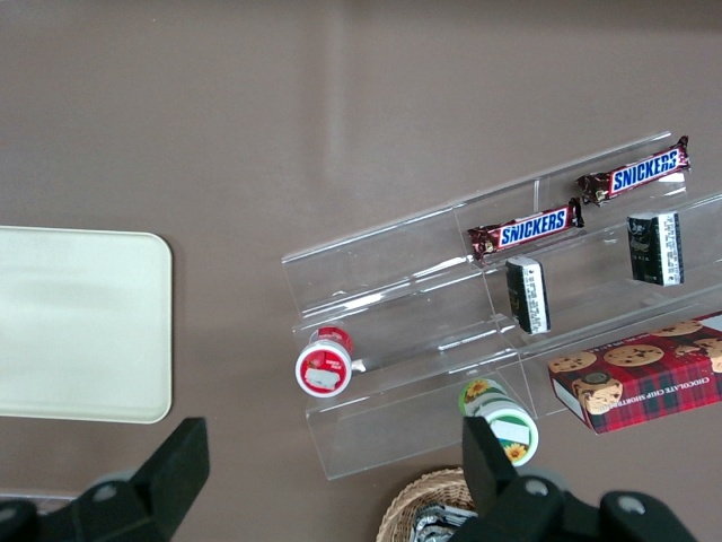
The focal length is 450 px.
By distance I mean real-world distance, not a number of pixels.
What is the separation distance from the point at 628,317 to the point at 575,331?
0.060 m

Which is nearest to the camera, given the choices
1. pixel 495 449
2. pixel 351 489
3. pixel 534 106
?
pixel 495 449

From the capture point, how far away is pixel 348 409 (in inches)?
20.56

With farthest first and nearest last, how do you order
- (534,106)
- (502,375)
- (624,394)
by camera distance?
1. (534,106)
2. (502,375)
3. (624,394)

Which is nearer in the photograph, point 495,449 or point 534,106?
point 495,449

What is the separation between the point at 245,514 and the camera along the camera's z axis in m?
0.612

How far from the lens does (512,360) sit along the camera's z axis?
480mm

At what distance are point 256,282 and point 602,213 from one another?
0.440m

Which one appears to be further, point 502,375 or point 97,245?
point 97,245

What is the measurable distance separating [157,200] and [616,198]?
0.564 m

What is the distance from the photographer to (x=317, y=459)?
59.5 cm

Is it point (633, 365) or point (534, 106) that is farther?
point (534, 106)

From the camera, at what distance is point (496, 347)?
0.560 meters

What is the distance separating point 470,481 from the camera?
133mm

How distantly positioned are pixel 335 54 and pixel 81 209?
0.377 m

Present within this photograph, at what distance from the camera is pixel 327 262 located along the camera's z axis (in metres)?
0.571

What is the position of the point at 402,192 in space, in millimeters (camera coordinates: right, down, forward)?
(43, -94, 561)

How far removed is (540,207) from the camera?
1.842 ft

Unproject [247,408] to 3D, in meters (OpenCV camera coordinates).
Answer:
(-0.159, 0.186, 0.595)

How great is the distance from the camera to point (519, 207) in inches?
22.09

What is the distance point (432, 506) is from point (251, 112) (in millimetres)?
549

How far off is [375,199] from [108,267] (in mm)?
355

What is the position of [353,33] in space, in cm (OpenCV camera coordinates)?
(-1.7, -28.4, 54.5)
